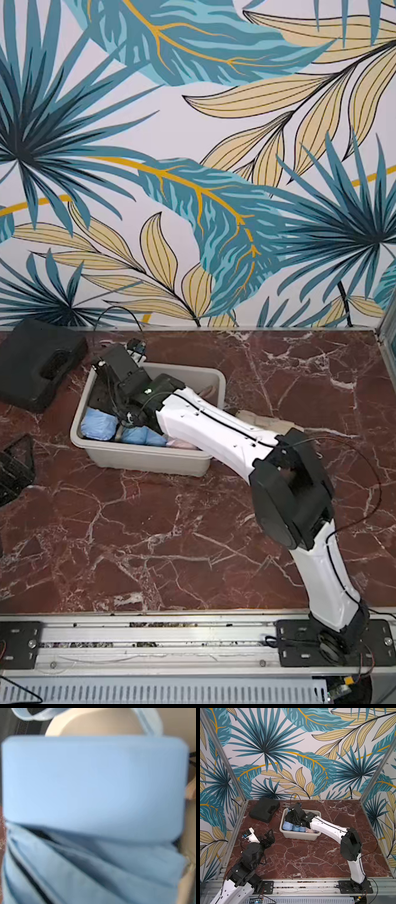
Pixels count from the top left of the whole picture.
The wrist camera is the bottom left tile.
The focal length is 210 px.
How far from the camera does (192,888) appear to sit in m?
0.16

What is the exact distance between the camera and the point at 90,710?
118 mm

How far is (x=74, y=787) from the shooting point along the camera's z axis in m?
0.05

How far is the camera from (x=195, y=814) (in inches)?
6.36

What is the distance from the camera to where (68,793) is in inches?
2.14

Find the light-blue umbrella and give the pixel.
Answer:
(92,818)

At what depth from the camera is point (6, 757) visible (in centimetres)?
5.8
